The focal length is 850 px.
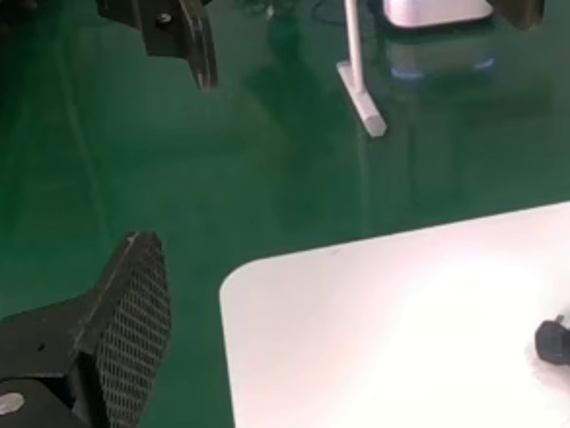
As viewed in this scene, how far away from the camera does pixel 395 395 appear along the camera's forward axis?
30.49 inches

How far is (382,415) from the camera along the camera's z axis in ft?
2.48

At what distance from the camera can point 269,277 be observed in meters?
0.94

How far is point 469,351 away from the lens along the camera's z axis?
813 mm

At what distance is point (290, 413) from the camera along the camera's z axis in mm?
771

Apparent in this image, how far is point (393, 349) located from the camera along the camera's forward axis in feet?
2.71

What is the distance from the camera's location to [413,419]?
74.7 centimetres
